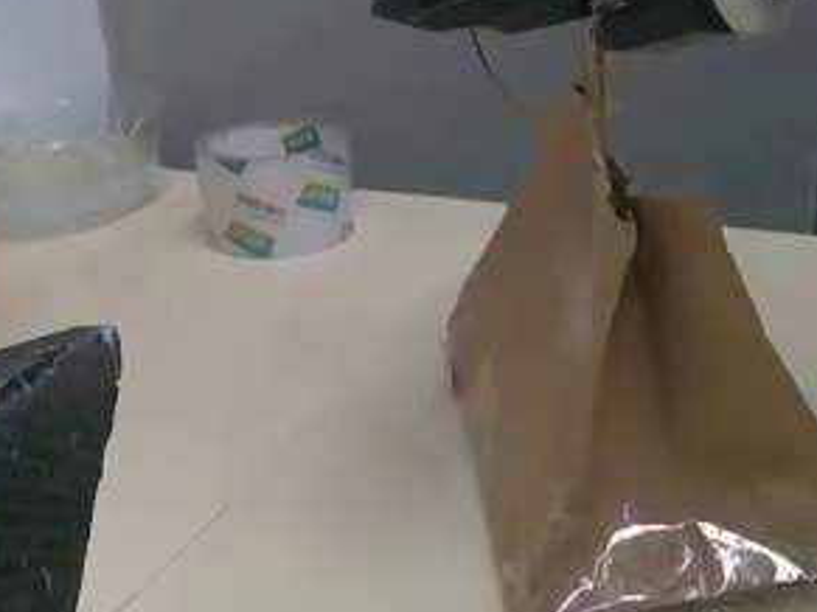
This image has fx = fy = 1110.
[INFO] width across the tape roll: 83 mm
